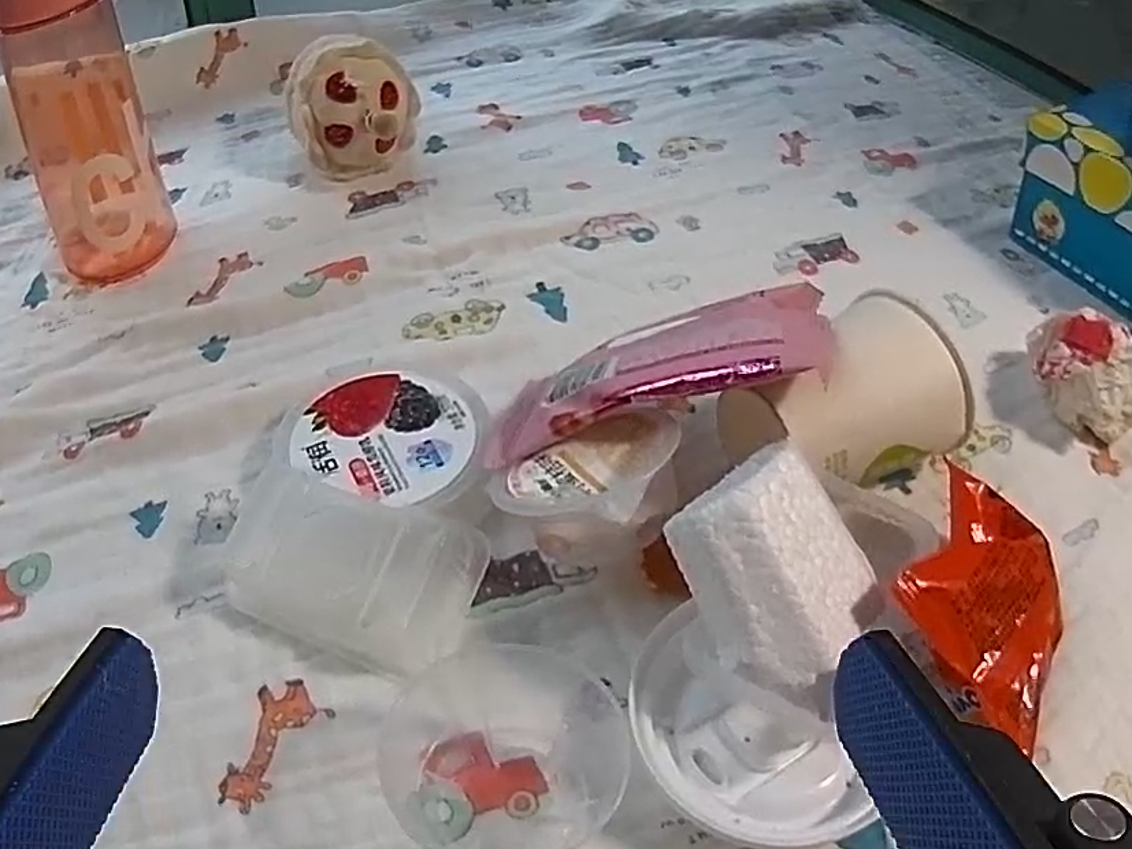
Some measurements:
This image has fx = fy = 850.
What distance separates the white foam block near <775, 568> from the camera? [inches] 8.8 in, roughly.
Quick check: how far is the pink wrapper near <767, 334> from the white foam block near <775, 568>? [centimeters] Around 9.2 cm, point to point.
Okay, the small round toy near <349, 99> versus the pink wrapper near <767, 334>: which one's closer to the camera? Closer: the pink wrapper
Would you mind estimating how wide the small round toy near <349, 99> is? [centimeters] My estimate is 7.8 cm.
